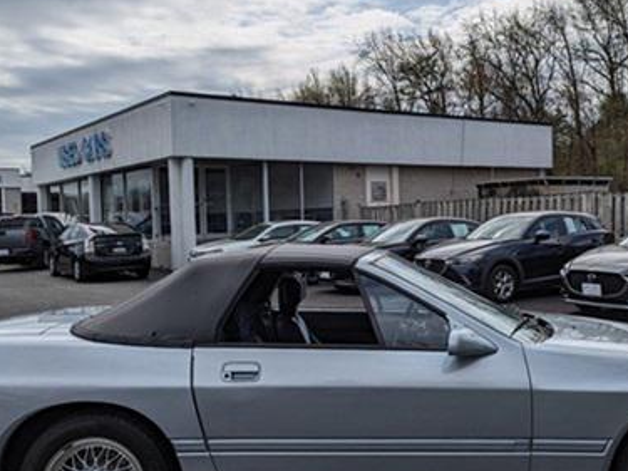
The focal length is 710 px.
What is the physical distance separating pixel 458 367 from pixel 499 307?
83 centimetres

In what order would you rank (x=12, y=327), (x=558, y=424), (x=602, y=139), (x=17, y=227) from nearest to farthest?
(x=558, y=424) < (x=12, y=327) < (x=17, y=227) < (x=602, y=139)

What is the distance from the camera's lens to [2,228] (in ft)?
76.7

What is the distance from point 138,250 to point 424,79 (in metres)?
27.2

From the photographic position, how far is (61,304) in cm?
1353

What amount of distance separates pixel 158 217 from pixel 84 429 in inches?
799

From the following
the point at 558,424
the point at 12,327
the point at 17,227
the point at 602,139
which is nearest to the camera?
the point at 558,424

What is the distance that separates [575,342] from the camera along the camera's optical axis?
10.7ft

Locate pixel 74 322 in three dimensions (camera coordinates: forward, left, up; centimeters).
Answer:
(386, 125, -46)

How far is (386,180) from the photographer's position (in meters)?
24.9

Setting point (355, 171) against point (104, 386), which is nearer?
point (104, 386)

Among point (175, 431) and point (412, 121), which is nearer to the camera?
point (175, 431)

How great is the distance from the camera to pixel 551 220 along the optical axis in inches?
487

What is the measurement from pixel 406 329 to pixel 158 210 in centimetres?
2060

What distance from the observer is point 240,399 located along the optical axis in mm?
3138

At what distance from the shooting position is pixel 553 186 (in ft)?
79.4

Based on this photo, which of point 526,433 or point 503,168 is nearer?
point 526,433

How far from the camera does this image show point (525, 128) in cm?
2791

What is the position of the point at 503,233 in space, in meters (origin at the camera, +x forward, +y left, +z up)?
(12.06, -3.29, 0.03)

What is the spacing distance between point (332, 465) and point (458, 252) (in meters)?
8.67

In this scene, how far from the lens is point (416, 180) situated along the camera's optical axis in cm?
2557

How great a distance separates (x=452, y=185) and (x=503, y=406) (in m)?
24.0

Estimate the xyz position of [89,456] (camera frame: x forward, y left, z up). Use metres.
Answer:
(3.28, 1.00, -0.99)
